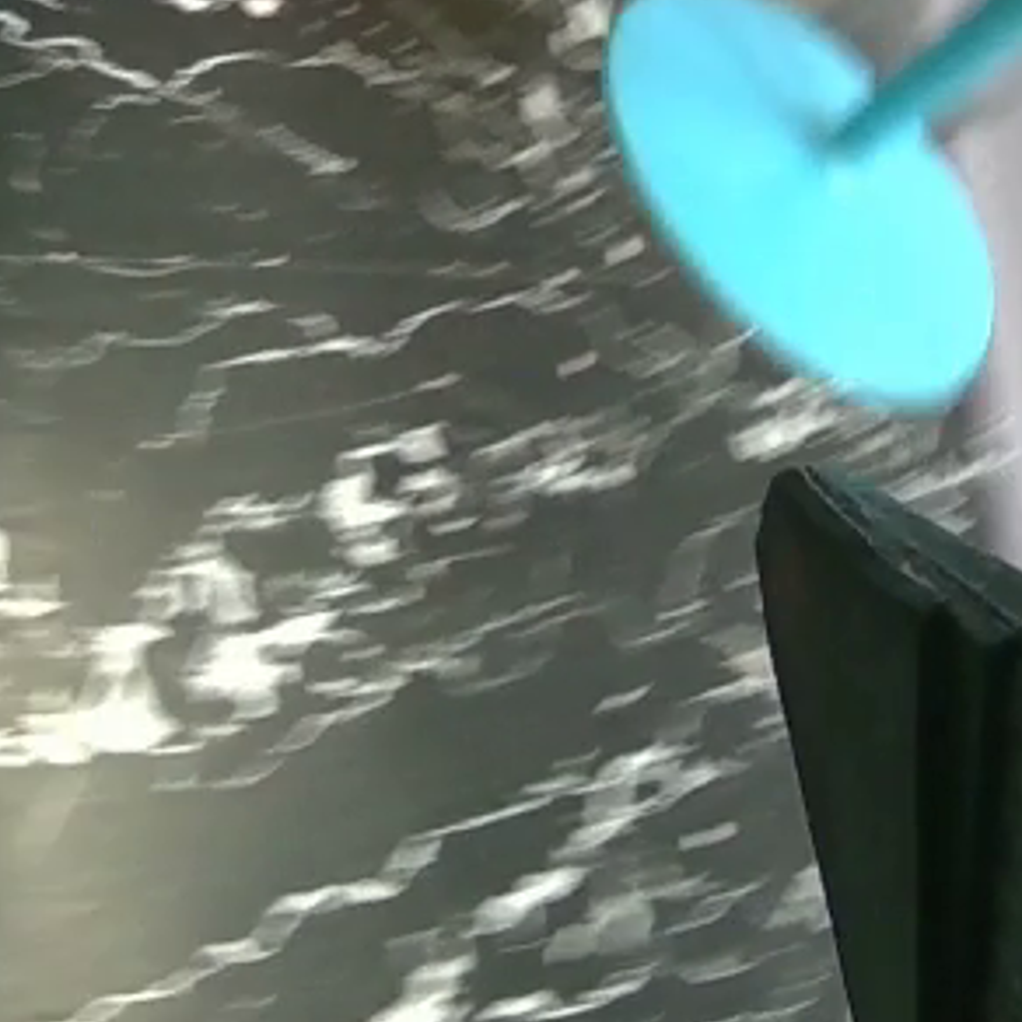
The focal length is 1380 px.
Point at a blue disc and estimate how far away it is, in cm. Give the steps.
Pixel: (852, 260)
Edges: (627, 10), (973, 376)
Size in pixels = √((973 - 627)² + (376 - 10)²) = 504 px
Real size ≈ 7.4 cm
Depth = focal length × real size / size in pixels = 1380 × 7.4 / 504 = 20.3 cm
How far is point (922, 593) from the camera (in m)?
0.106
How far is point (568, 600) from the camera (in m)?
0.405
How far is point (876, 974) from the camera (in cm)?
11.5
